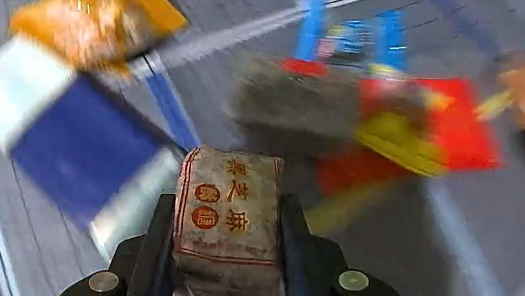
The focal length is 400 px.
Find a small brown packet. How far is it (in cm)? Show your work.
Location: (226, 241)
Endpoints: (174, 226), (278, 226)
Apparent size = 278 - 174 = 104 px
Physical size ~ 2.8 cm
Depth = focal length * physical size / apparent size = 400 * 2.8 / 104 = 10.8 cm
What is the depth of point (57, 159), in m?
0.158
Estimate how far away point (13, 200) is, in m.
0.162
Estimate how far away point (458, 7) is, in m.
0.251
